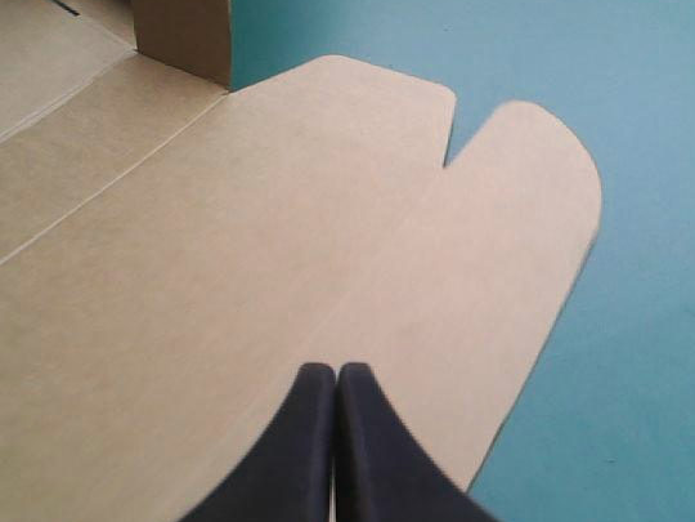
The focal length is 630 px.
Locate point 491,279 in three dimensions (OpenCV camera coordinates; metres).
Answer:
(0.079, 0.010, 0.356)

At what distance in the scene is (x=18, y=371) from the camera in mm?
301

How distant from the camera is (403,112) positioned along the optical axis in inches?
18.87

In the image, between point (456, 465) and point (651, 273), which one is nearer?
point (456, 465)

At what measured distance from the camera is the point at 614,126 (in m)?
0.48

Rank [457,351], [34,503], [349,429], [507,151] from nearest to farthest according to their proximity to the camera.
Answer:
1. [349,429]
2. [34,503]
3. [457,351]
4. [507,151]

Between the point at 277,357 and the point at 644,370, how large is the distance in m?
0.18

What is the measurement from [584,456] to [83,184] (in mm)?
319

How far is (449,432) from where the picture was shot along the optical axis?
28.8 centimetres

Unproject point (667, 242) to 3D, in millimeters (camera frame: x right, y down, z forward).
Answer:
(189, -11, 386)

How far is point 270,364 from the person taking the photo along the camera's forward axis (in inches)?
12.15

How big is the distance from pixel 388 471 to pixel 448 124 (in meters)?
0.41

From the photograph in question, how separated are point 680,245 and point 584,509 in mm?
189

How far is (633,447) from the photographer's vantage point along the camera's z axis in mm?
289

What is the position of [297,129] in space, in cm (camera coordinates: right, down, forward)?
(-3.6, -9.4, 45.3)

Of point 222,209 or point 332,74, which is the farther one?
point 332,74

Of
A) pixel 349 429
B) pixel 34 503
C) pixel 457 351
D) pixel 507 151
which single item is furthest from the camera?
pixel 507 151

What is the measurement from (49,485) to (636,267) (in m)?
0.32

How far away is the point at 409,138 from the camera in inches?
17.83

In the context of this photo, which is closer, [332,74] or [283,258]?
[283,258]

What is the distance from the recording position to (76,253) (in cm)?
35.5

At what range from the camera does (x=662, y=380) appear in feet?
1.03
